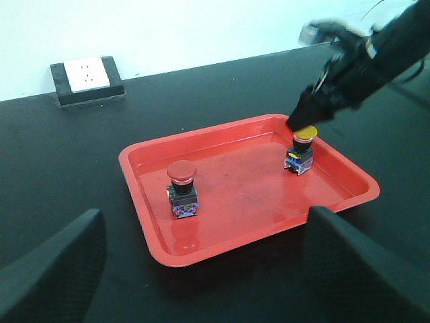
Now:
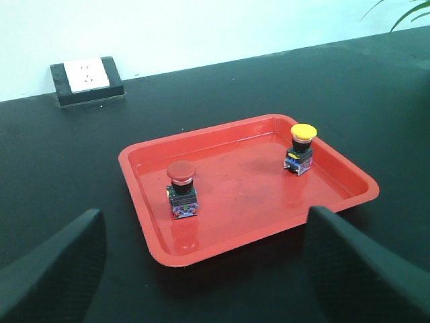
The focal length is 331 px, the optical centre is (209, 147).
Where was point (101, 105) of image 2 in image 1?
[101, 105]
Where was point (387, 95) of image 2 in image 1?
[387, 94]
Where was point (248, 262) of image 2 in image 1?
[248, 262]
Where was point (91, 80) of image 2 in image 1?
[91, 79]
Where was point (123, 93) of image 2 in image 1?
[123, 92]
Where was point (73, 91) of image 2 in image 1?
[73, 90]
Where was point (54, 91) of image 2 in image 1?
[54, 90]
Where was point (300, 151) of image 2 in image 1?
[301, 150]
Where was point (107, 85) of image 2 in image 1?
[107, 84]
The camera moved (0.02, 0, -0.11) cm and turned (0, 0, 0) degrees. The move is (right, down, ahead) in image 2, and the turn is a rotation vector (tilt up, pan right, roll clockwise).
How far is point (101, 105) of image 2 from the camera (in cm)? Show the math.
Match in image 1: (101, 105)
Lens distortion: small
Without the rotation = (101, 105) rotated by (0, 0, 0) degrees = (101, 105)
Parallax in x = 101 - 101 = 0 px, too small to triangulate
Depth ≈ 76.2 cm
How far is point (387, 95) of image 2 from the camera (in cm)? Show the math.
Match in image 1: (387, 94)
Lens distortion: small
Without the rotation = (387, 94) rotated by (0, 0, 0) degrees = (387, 94)
Parallax in y = 94 - 95 = -1 px, too small to triangulate
Depth ≈ 79.5 cm
